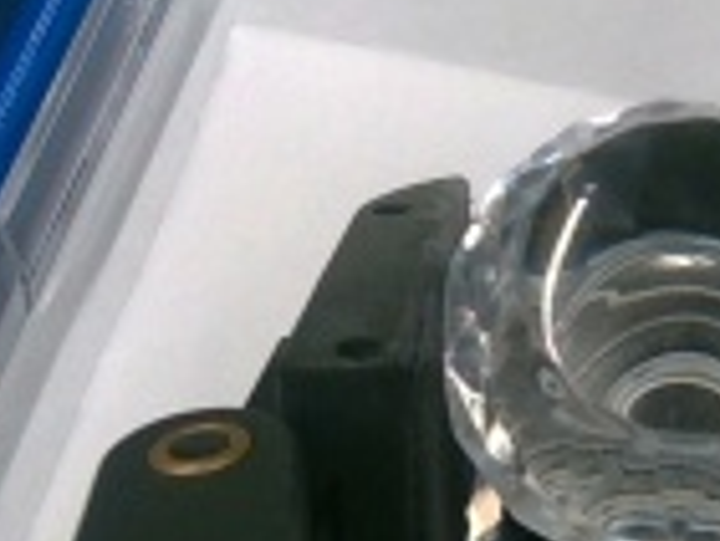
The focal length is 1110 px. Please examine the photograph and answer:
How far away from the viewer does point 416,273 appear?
93 mm

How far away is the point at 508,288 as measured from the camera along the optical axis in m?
0.092

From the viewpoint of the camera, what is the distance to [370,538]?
0.084 m

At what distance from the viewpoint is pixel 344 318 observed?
0.087 meters

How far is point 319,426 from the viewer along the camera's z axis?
82 mm

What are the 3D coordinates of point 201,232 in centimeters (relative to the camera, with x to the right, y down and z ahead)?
(-2.0, -0.5, 15.8)

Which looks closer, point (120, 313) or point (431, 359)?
point (431, 359)

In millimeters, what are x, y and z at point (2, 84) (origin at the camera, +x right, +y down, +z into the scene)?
(-44, -23, 155)

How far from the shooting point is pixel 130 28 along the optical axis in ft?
0.553

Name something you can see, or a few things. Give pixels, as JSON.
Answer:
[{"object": "faceted clear knob", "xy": [691, 334]}]

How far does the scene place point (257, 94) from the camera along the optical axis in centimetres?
16.6

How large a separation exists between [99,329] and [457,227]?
69 millimetres

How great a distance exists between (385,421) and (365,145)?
83 millimetres

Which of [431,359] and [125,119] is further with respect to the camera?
[125,119]

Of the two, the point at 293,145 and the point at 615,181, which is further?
the point at 293,145

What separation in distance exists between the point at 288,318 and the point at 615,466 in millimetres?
74

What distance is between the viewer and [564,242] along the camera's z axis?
3.69 inches
